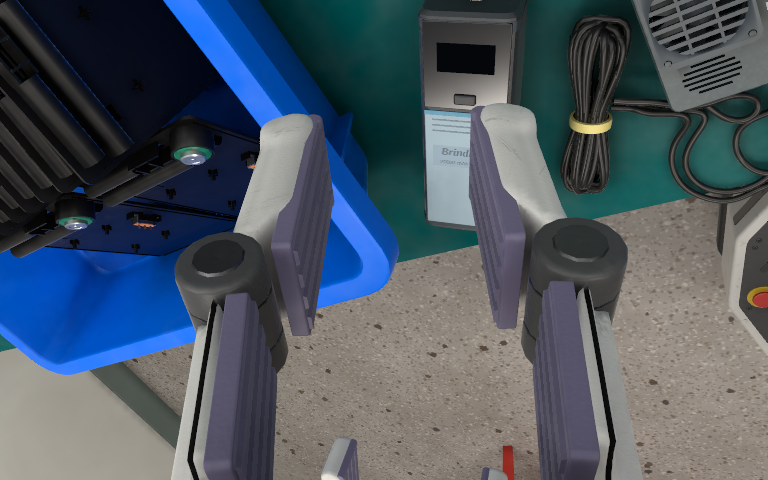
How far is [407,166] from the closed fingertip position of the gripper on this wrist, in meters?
0.308

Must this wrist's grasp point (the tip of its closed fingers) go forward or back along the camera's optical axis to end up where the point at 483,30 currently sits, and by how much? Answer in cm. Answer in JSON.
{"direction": "forward", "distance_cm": 17.6}

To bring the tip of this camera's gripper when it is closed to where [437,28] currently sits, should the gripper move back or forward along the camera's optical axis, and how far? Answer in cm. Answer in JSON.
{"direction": "forward", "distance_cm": 18.1}

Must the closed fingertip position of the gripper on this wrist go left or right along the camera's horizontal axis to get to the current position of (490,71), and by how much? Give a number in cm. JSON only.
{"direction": "right", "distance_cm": 5.1}

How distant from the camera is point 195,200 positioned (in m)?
0.447

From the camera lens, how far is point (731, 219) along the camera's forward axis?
3.357 ft

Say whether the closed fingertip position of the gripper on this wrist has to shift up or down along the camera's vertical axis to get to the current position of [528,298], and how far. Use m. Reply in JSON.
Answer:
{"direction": "down", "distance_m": 0.020}

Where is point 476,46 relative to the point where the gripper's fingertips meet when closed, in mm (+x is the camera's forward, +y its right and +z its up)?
(182, 43, 87)

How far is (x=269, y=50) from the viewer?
371 mm

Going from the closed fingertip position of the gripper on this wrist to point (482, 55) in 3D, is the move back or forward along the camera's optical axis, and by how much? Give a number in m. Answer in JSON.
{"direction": "forward", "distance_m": 0.184}

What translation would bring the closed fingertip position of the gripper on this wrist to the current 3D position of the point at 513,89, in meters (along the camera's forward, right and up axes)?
(0.196, 0.064, 0.069)

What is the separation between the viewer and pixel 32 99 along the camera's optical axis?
0.943ft

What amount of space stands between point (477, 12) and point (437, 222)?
0.444ft

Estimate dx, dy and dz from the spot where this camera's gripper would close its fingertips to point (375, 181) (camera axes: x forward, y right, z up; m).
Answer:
(0.321, -0.009, 0.032)

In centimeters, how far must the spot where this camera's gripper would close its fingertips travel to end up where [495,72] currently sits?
21.0

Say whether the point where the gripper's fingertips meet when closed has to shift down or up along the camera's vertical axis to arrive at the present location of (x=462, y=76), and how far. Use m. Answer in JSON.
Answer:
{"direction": "up", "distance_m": 0.075}

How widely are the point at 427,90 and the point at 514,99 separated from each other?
1.83 inches

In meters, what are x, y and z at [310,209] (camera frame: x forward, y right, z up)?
(0.122, -0.014, 0.006)

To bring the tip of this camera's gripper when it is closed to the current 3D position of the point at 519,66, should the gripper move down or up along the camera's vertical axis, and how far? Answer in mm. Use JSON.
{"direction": "up", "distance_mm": 82}

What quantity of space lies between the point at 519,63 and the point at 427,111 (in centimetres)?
5.4
